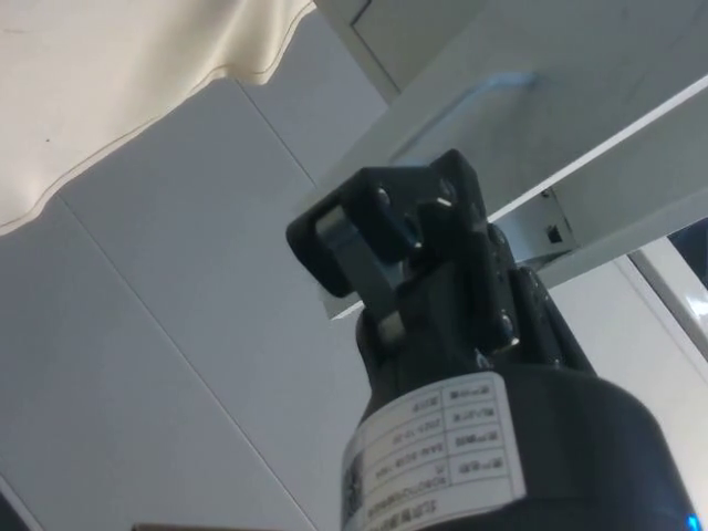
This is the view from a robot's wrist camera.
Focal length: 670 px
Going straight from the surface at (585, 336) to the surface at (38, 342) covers 3ft.
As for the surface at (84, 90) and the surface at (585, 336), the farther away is the surface at (585, 336).
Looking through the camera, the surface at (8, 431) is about 4ft away.
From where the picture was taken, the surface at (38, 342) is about 4ft away.
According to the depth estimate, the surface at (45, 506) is 4ft from the camera.
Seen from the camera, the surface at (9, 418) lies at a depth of 4ft.
